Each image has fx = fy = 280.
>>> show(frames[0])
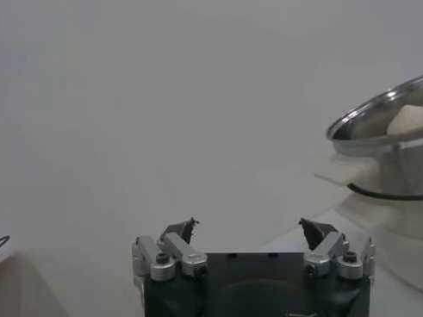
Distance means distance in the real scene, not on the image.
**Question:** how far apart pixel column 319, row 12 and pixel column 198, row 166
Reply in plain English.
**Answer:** ~42.7 cm

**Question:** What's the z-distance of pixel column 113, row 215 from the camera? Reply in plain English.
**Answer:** Roughly 65.7 cm from the viewpoint.

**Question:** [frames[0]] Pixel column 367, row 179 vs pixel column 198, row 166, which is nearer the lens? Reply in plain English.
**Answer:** Pixel column 367, row 179 is nearer the lens.

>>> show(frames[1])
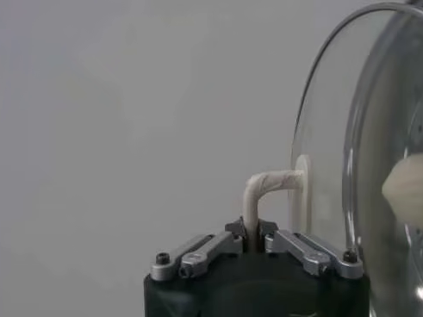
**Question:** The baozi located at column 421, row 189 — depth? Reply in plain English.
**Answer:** Its depth is about 24.6 cm.

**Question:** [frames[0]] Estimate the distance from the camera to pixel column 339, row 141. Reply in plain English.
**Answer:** I'd say 31.9 cm.

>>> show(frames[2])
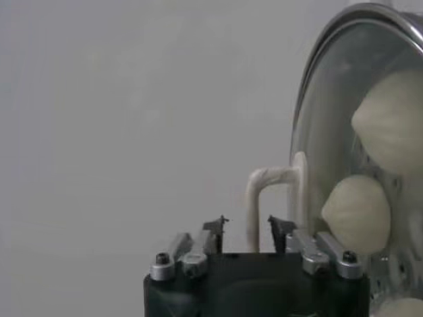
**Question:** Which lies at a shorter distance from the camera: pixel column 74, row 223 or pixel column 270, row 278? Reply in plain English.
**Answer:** The closer one is pixel column 270, row 278.

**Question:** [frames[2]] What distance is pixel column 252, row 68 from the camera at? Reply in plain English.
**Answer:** It's about 53.3 cm away.

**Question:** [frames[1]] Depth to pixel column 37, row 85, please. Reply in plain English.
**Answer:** Looks like 55.4 cm.

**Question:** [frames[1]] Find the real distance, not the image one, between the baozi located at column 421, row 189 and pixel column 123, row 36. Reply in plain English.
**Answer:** Approximately 54.2 cm.

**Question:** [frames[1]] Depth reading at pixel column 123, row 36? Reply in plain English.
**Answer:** Pixel column 123, row 36 sits about 55.2 cm away.

